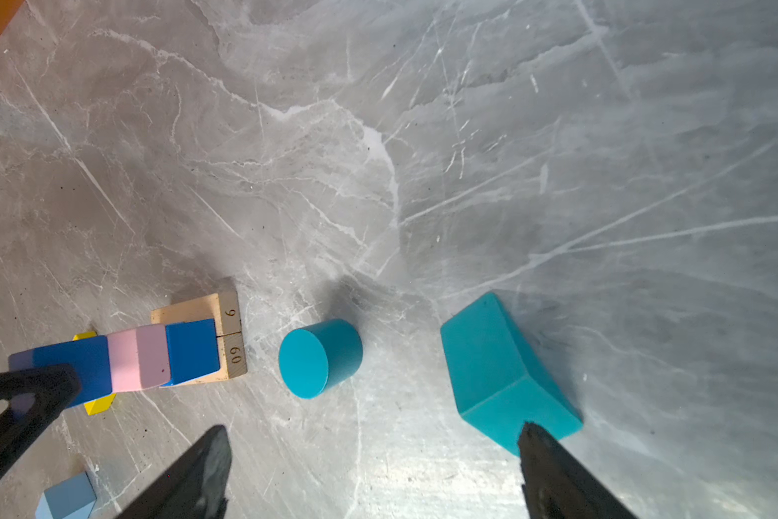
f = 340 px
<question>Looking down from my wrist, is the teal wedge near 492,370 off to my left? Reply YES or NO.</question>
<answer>NO</answer>
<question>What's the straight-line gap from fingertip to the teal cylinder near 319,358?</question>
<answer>61mm</answer>
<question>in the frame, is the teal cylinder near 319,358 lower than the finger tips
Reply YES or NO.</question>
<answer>NO</answer>
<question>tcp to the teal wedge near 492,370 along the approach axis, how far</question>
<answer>28mm</answer>
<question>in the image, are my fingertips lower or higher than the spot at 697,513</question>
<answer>higher</answer>
